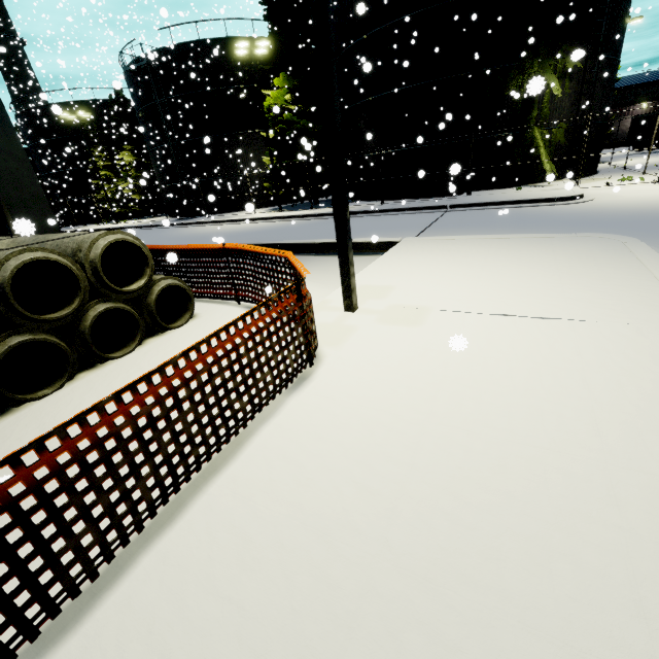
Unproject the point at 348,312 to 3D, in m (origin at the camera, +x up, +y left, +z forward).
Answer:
(0.28, -0.31, 5.38)

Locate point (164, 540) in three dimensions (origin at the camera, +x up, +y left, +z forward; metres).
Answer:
(-1.42, 1.12, 2.23)

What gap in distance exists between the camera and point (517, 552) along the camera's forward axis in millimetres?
1901

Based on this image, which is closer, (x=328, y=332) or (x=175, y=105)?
(x=328, y=332)

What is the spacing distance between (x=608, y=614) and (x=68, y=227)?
53.8 meters

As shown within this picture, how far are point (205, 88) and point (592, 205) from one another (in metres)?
27.8

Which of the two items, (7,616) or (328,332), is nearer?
(7,616)

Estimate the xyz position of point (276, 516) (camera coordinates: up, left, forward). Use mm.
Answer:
(-1296, 368, 2285)

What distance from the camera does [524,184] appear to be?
1938cm

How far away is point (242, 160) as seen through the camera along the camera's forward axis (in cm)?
2819

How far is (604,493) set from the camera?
2.16m

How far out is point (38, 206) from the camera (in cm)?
867

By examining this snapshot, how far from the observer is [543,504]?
2.13m

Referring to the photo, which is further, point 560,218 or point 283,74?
point 283,74

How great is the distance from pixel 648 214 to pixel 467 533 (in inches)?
514

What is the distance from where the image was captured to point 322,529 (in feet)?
7.09

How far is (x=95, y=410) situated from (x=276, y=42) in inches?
1084

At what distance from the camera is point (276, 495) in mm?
2443

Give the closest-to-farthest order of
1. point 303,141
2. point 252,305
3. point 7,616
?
point 7,616, point 252,305, point 303,141

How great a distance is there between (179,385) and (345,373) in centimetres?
190

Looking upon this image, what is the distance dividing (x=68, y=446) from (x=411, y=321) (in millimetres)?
4045

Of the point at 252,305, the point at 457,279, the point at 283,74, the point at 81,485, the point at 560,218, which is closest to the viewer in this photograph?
the point at 81,485

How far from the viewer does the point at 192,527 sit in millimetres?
2289
